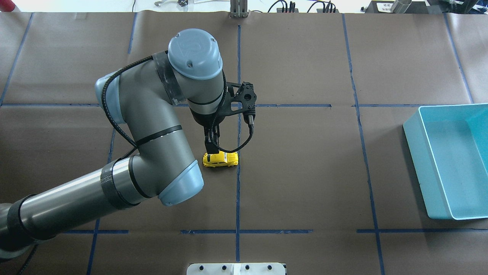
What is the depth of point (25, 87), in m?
0.911
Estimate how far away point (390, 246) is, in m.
0.747
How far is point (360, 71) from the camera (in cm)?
94.3
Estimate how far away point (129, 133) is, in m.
0.859
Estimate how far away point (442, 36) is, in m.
1.008
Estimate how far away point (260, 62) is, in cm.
96.9
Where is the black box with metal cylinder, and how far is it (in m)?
(384, 6), 1.102 m
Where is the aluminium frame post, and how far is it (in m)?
(238, 8), 0.992 m
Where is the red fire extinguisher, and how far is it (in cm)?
(5, 5), 114.1 cm
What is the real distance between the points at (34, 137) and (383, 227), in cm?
110.5
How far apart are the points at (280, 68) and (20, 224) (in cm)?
81.2
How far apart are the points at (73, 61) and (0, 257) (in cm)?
72.7
